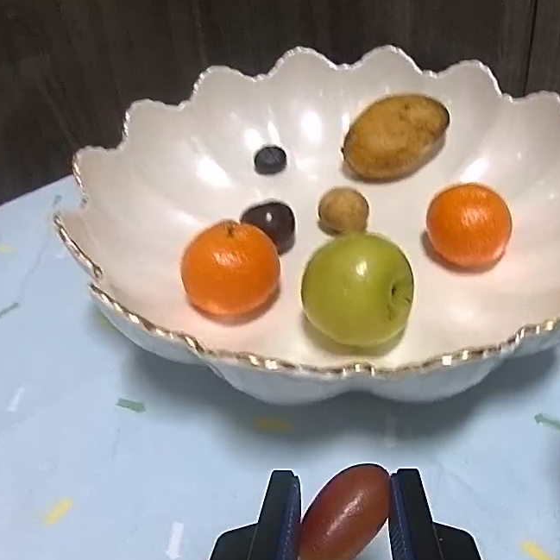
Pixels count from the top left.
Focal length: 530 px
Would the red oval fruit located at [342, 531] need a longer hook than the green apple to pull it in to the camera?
No
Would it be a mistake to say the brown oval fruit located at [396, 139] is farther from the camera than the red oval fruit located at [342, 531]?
No
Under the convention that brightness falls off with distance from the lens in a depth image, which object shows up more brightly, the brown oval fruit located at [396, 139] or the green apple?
The green apple
